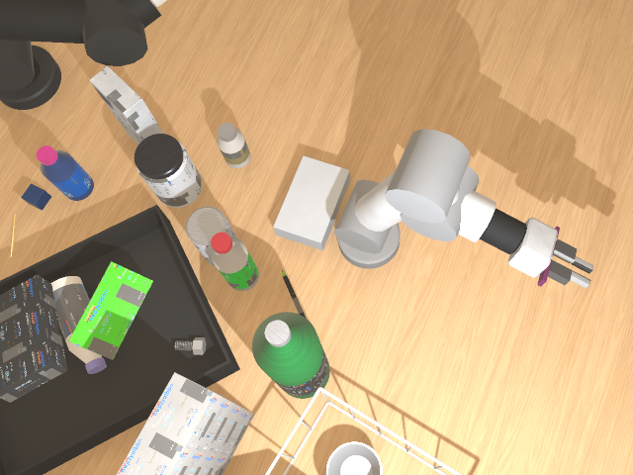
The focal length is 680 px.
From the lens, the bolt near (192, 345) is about 112.3 cm away.
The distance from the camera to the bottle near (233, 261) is 104.5 cm.
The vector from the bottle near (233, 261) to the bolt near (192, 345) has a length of 17.8 cm.
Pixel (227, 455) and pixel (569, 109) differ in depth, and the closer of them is pixel (227, 455).
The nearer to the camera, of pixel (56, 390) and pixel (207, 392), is pixel (207, 392).
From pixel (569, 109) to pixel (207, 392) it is 84.2 cm.
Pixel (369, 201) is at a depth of 97.9 cm.
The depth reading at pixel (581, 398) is 106.2 cm.
